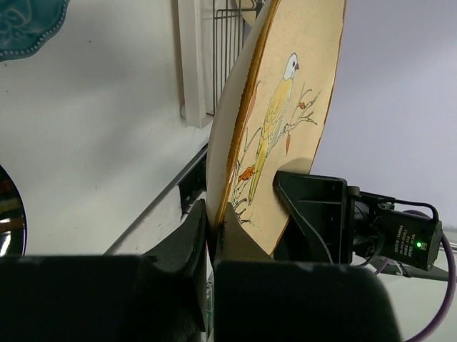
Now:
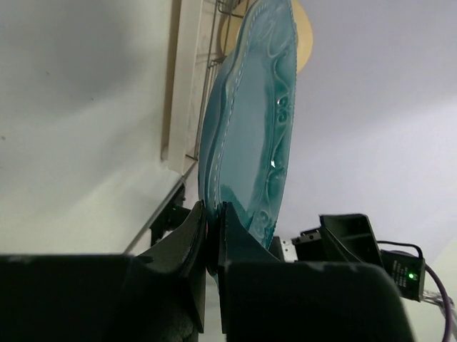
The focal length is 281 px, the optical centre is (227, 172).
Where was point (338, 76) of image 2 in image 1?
[367, 13]
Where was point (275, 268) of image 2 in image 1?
on the gripper
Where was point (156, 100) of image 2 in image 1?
[164, 53]
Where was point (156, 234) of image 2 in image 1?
[184, 193]
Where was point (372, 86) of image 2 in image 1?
[409, 16]
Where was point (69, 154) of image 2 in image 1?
[74, 92]
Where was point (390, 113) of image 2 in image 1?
[434, 45]
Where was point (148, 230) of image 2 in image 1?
[175, 187]
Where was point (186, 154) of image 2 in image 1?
[207, 112]
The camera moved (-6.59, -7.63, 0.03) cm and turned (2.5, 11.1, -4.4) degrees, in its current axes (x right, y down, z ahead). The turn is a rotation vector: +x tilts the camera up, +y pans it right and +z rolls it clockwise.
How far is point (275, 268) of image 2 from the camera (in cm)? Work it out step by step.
Same point in image 1: it moves with the camera, so can't triangulate
Estimated depth: about 3.3 cm
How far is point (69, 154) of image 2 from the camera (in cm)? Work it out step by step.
Same point in image 1: (74, 92)
Lens distortion: small
With the camera's turn undone = (74, 92) rotated by (-2.5, -11.1, 4.4) degrees = (4, 80)
Shift in y = 80 - 154 = -74 px
Pixels from centre = 80 - 172 = -92 px
Depth = (focal length * move down - pixels from centre * move ahead) / shift = (281 * (-7.63) - (-92) * 0.03) / (-74) = (-2144.03 - (-2.76)) / (-74) = -2141.27 / (-74) = 28.9 cm
